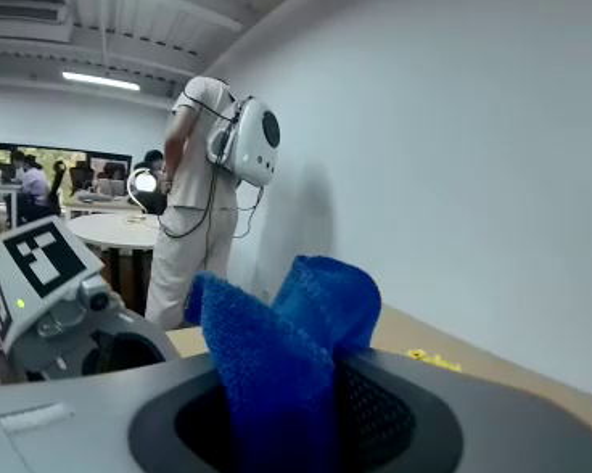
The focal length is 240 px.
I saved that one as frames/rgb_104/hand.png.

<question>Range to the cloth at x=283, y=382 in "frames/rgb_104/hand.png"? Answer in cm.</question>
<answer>~7.5 centimetres.</answer>
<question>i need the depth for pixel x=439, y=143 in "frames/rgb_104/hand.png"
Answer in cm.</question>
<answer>~76.7 centimetres.</answer>
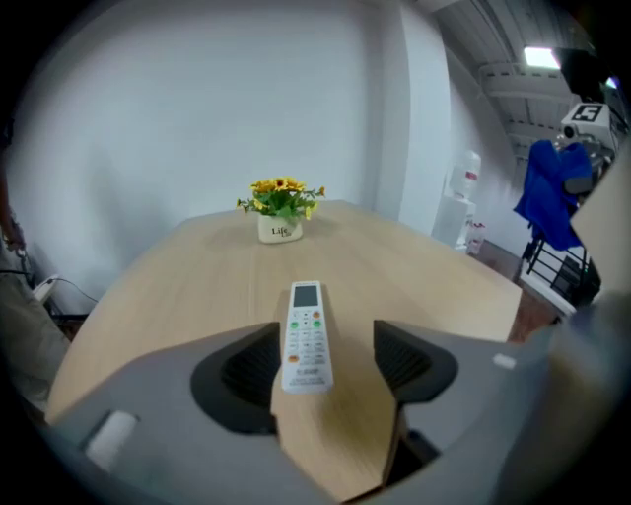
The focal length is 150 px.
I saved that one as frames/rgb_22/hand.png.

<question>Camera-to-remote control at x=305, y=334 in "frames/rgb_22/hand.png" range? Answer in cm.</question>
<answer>~14.4 centimetres.</answer>
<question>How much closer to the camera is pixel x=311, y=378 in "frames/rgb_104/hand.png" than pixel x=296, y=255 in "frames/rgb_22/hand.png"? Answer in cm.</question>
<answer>25.1 centimetres.</answer>
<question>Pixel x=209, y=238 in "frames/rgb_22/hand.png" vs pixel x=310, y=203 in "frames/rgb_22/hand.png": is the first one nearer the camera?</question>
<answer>No.</answer>
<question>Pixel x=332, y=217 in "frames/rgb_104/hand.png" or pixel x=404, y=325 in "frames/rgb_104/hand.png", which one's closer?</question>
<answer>Pixel x=404, y=325 in "frames/rgb_104/hand.png".</answer>
